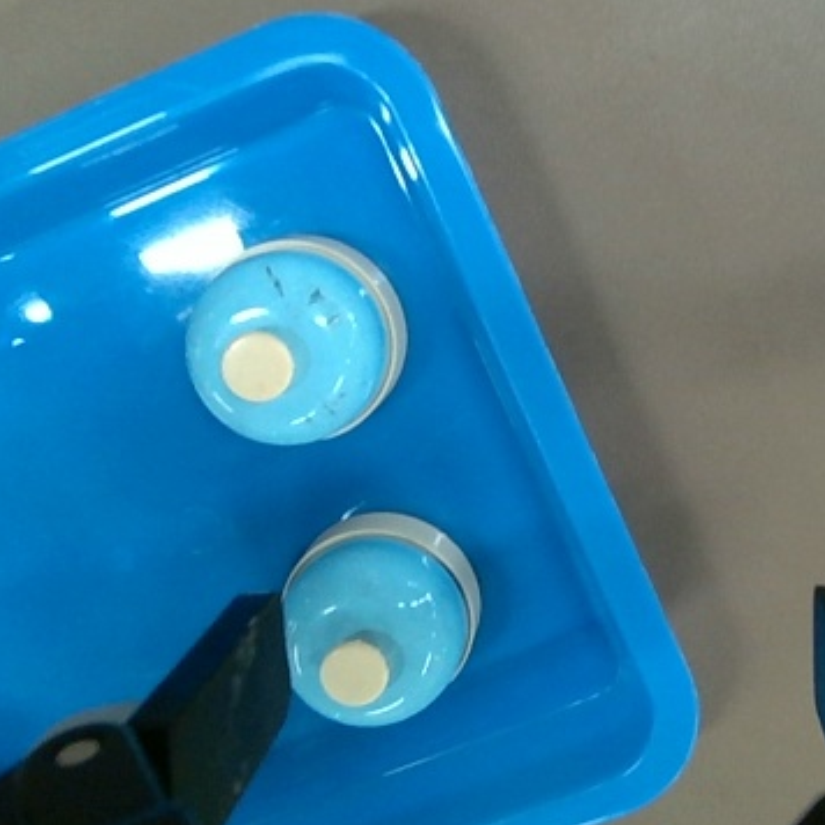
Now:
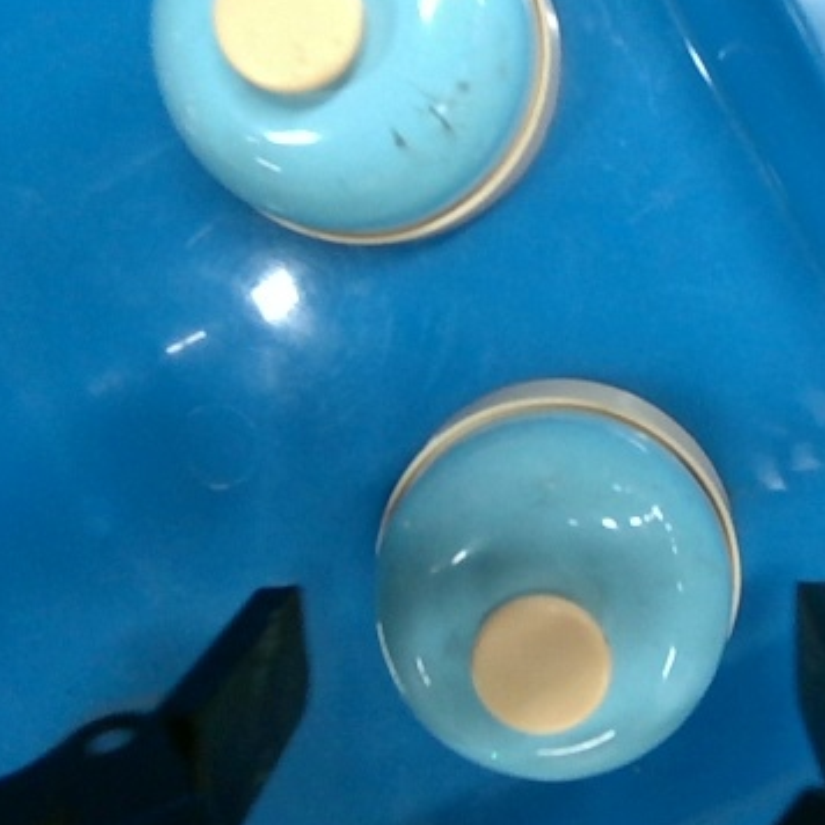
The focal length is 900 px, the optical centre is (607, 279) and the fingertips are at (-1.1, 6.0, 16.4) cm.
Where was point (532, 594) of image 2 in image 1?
[356, 636]
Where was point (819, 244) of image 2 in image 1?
[532, 459]
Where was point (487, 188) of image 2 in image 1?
[357, 422]
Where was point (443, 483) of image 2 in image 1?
[318, 573]
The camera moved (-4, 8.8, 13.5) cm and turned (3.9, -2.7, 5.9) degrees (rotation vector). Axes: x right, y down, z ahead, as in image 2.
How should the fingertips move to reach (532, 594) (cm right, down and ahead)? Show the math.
Same point in image 1: (356, 636)
Lens distortion: small
Corrected for the turn = (356, 636) rotated by (-3.9, 2.7, -5.9) degrees = (436, 727)
Disparity in y = 727 - 594 = 133 px
Pixels from centre = 727 - 279 = 448 px
Depth = (focal length * move down - pixels from centre * move ahead) / disparity = (900 * 8.8 - 448 * 13.5) / 133 = (7920 - 6048) / 133 = 1872 / 133 = 14.1 cm
Right of the camera = (x - centre x) * depth / focal length = (532 - 607) * 14.1 / 900 = -1.2 cm
Down from the camera = (y - centre y) * depth / focal length = (594 - 279) * 14.1 / 900 = 4.9 cm
Offset = (right, down, depth) - fingertips = (-1.2, 4.9, 14.1) - (-1.1, 6.0, 16.4) = (-0.1, -1.1, -2.3) cm
If I closed now, would that point be between the fingertips? maybe
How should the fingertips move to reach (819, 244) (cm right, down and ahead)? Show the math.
Same point in image 1: (532, 459)
Lens distortion: small
Corrected for the turn = (532, 459) rotated by (-3.9, 2.7, -5.9) degrees = (596, 528)
Disparity in y = 528 - 244 = 284 px
Pixels from centre = 528 - 279 = 249 px
Depth = (focal length * move down - pixels from centre * move ahead) / disparity = (900 * 8.8 - 249 * 13.5) / 284 = (7920 - 3361.5) / 284 = 4558.5 / 284 = 16.1 cm
Right of the camera = (x - centre x) * depth / focal length = (819 - 607) * 16.1 / 900 = 3.8 cm
Down from the camera = (y - centre y) * depth / focal length = (244 - 279) * 16.1 / 900 = -0.6 cm
Offset = (right, down, depth) - fingertips = (3.8, -0.6, 16.1) - (-1.1, 6.0, 16.4) = (4.9, -6.6, -0.3) cm
If I closed now, would that point be between the fingertips? no
